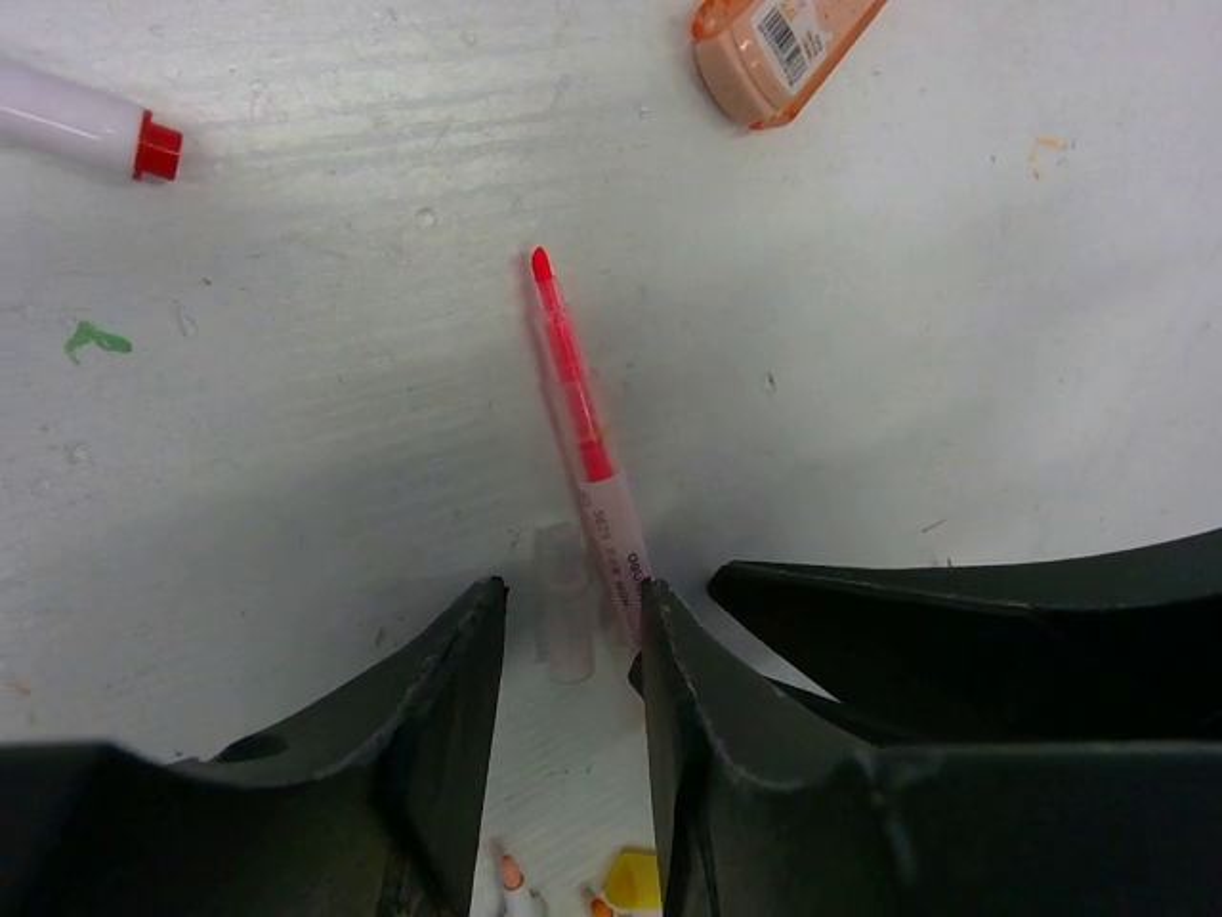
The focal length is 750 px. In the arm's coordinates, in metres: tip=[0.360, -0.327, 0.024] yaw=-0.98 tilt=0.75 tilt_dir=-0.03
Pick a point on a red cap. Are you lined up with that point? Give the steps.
Red cap: at (159, 148)
Going straight down, the gripper lands at: (557, 567)
Offset right in the image ≈ -0.063 m
Offset up in the image ≈ 0.077 m
Image right, in the arm's axes = (cos(yaw), sin(yaw)) = (cos(-0.98), sin(-0.98)) = (0.557, -0.830)
Image up, in the arm's axes = (-sin(yaw), cos(yaw)) = (0.830, 0.557)
Move = offset right · image right + offset up · image up = -0.063 · (0.557, -0.830) + 0.077 · (0.830, 0.557) = (0.029, 0.095) m
Target = tip + move = (0.360, -0.327) + (0.029, 0.095) = (0.389, -0.232) m
Distance to move = √(0.029² + 0.095²) = 0.099 m
Lined up (within 0.02 m)? 0.099 ≥ 0.02, so no
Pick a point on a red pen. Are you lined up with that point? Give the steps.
Red pen: at (604, 495)
Going straight down, the gripper lands at: (557, 567)
Offset right in the image ≈ 0.009 m
Offset up in the image ≈ 0.016 m
Image right, in the arm's axes = (cos(yaw), sin(yaw)) = (cos(-0.98), sin(-0.98)) = (0.557, -0.830)
Image up, in the arm's axes = (-sin(yaw), cos(yaw)) = (0.830, 0.557)
Move = offset right · image right + offset up · image up = 0.009 · (0.557, -0.830) + 0.016 · (0.830, 0.557) = (0.018, 0.001) m
Target = tip + move = (0.360, -0.327) + (0.018, 0.001) = (0.378, -0.326) m
Distance to move = √(0.018² + 0.001²) = 0.018 m
Lined up (within 0.02 m)? 0.018 < 0.02, so yes
